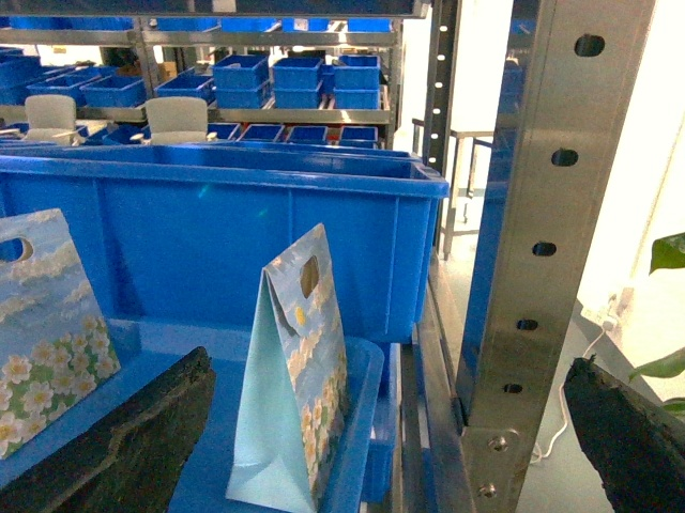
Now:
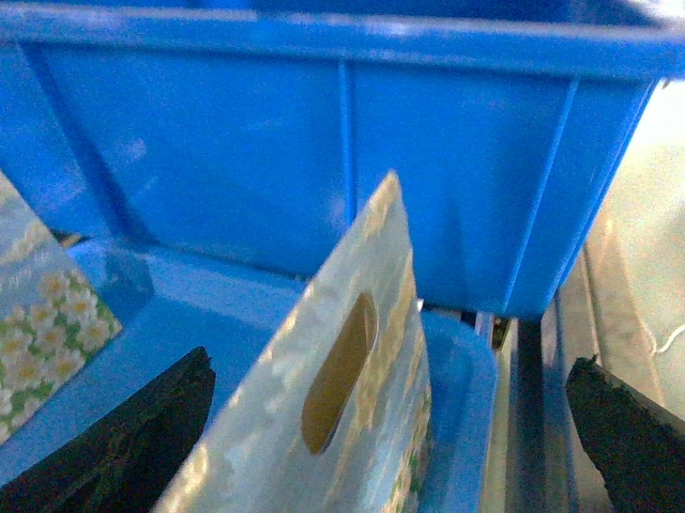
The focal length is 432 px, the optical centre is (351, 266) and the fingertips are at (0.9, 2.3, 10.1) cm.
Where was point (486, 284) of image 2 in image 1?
[374, 318]
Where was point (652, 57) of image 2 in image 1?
[428, 188]
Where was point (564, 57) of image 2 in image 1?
[390, 188]
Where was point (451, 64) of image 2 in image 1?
[341, 191]
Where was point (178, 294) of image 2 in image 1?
[162, 346]
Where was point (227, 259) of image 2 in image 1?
[205, 318]
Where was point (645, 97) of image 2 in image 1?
[430, 204]
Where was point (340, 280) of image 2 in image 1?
[304, 247]
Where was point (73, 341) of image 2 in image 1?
[92, 368]
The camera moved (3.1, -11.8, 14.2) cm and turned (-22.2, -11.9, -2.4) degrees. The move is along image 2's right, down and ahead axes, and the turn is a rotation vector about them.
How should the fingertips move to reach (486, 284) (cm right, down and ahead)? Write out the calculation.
In image 1: (374, 318)
Lens distortion: small
Corrected for the turn = (374, 318) rotated by (22.2, 11.9, 2.4) degrees = (471, 149)
Shift in y = 149 − 284 = -135 px
Pixels from centre = 149 − 266 = -117 px
Depth = (focal length × move down − pixels from centre × move ahead) ÷ shift = (432 × (-11.8) − (-117) × 14.2) ÷ (-135) = (-5097.6 − (-1661.4)) ÷ (-135) = -3436.2 ÷ (-135) = 25.5 cm
Right of the camera = (x − centre x) × depth ÷ focal length = (486 − 351) × 25.5 ÷ 432 = 8.0 cm
Down from the camera = (y − centre y) × depth ÷ focal length = (284 − 266) × 25.5 ÷ 432 = 1.1 cm
Offset = (right, down, depth) − fingertips = (8.0, 1.1, 25.5) − (0.9, 2.3, 10.1) = (7.1, -1.2, 15.4) cm
Would closing now pinch that exact spot? no
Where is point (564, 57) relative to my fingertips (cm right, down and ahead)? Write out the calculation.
In image 1: (390, 188)
Lens distortion: small
Corrected for the turn = (390, 188) rotated by (22.2, 11.9, 2.4) degrees = (508, -14)
Shift in y = -14 − 57 = -71 px
Pixels from centre = -14 − 266 = -280 px
Depth = (focal length × move down − pixels from centre × move ahead) ÷ shift = (432 × (-11.8) − (-280) × 14.2) ÷ (-71) = (-5097.6 − (-3976)) ÷ (-71) = -1121.6 ÷ (-71) = 15.8 cm
Right of the camera = (x − centre x) × depth ÷ focal length = (564 − 351) × 15.8 ÷ 432 = 7.8 cm
Down from the camera = (y − centre y) × depth ÷ focal length = (57 − 266) × 15.8 ÷ 432 = -7.6 cm
Offset = (right, down, depth) − fingertips = (7.8, -7.6, 15.8) − (0.9, 2.3, 10.1) = (6.9, -9.9, 5.7) cm
Would closing now pinch that exact spot? no
